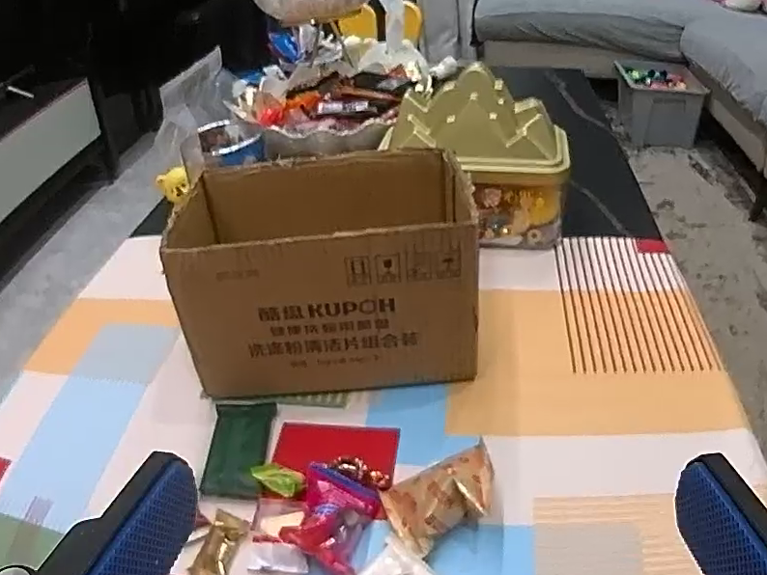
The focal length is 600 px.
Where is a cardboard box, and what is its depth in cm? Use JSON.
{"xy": [333, 271], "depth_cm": 41.0}
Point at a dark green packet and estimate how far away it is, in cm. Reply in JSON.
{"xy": [242, 427], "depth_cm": 44.8}
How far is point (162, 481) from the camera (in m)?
0.094
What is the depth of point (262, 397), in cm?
48.3
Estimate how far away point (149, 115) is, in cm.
216.7
